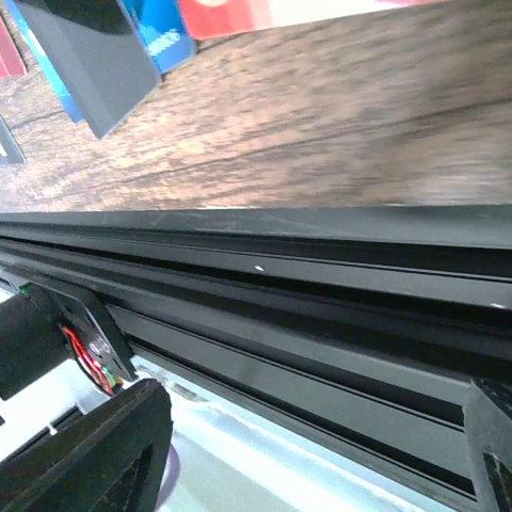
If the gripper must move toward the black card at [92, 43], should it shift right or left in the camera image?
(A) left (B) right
A
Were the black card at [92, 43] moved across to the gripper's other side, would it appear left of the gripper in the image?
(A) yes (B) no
B
